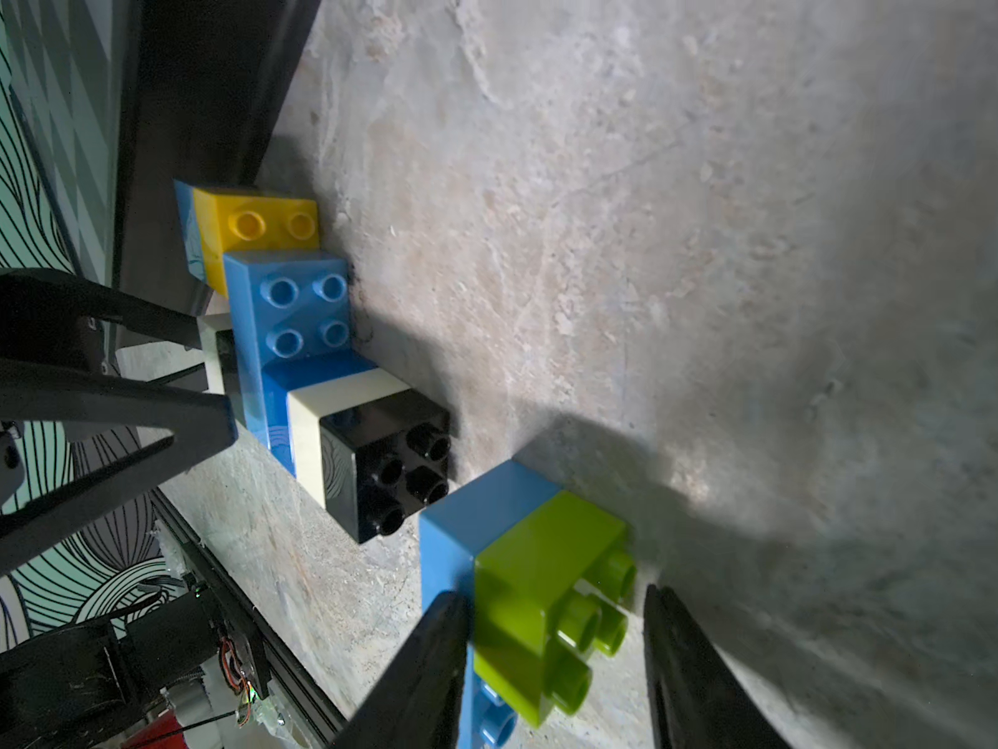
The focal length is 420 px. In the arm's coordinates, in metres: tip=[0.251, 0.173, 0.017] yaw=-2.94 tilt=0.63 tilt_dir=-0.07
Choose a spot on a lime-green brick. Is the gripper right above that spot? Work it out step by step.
Lime-green brick: pixel (539, 584)
Where the gripper would land: (550, 609)
Offset right in the image: about 0.002 m
Offset up in the image: about 0.014 m
Image right, in the arm's axes = (cos(yaw), sin(yaw)) = (cos(-2.94), sin(-2.94)) = (-0.980, -0.200)
Image up, in the arm's axes = (-sin(yaw), cos(yaw)) = (0.200, -0.980)
Move = offset right * image right + offset up * image up = 0.002 * (-0.980, -0.200) + 0.014 * (0.200, -0.980) = (0.001, -0.014) m
New position = tip + move = (0.251, 0.173) + (0.001, -0.014) = (0.252, 0.159) m
Distance to move = sqrt(0.001^2 + (-0.014)^2) = 0.014 m
Lined up (within 0.02 m)? 0.014 < 0.02, so yes
